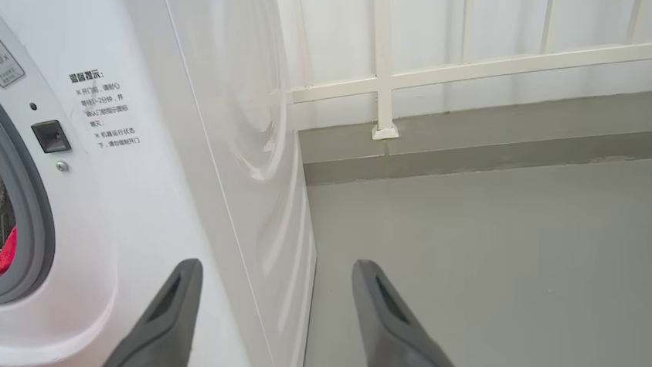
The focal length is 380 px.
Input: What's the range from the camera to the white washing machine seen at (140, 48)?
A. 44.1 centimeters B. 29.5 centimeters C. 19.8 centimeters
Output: C. 19.8 centimeters
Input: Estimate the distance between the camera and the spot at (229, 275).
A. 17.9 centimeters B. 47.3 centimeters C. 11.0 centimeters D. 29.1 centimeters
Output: D. 29.1 centimeters
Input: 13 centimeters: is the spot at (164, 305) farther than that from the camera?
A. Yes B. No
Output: B. No
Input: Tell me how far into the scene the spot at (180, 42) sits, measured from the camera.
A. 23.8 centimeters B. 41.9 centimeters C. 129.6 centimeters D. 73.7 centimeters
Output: A. 23.8 centimeters
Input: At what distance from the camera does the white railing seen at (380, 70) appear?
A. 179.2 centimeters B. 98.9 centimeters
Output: B. 98.9 centimeters
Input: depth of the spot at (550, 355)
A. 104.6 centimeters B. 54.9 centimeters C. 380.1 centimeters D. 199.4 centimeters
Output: B. 54.9 centimeters
